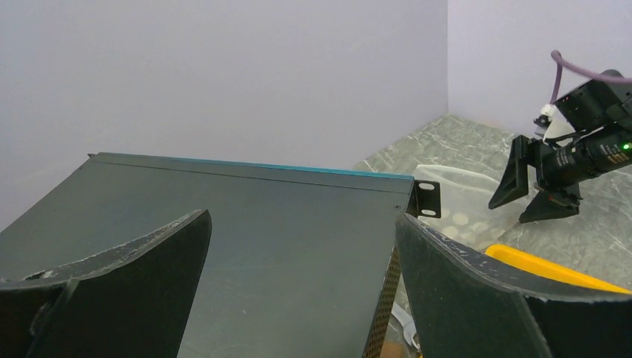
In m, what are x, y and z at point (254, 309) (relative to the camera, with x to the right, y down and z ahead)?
(-0.040, 0.084, 0.209)

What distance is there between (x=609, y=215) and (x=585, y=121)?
0.859 ft

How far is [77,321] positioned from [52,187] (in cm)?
61.7

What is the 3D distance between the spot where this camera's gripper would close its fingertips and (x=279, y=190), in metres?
0.14

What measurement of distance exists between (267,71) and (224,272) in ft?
1.67

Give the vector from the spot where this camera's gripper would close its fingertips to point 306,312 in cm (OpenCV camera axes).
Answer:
(0.1, 6.4, 4.8)

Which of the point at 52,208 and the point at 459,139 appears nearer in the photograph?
the point at 52,208

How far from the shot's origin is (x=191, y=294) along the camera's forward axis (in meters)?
0.13

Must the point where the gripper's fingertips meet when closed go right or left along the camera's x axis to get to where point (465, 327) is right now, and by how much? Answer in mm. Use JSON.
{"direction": "right", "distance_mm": 44}

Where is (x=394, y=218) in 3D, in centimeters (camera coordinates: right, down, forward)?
(5.7, 2.7, 22.9)

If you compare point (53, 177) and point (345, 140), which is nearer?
point (53, 177)

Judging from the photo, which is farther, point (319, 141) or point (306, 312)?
point (319, 141)

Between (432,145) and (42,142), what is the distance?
2.749 ft

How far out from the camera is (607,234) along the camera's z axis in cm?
53.5

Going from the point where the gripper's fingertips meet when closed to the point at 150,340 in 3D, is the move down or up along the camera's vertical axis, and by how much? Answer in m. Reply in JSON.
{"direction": "down", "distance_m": 0.031}

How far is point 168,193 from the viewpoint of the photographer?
33.0cm

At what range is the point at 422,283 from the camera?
112 mm

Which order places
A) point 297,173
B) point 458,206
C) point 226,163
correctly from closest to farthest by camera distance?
point 297,173, point 226,163, point 458,206

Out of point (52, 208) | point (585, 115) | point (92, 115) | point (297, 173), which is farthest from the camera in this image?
point (92, 115)

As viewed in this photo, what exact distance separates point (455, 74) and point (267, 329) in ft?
3.03

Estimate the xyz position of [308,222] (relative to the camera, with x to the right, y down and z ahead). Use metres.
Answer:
(-0.005, 0.032, 0.249)

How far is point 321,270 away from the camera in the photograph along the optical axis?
8.52 inches

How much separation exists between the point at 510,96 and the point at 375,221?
770 millimetres

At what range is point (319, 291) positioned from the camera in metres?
0.21

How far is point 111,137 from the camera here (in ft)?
1.82

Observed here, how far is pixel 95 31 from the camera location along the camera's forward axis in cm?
49.0

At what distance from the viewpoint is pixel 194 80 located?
590 millimetres
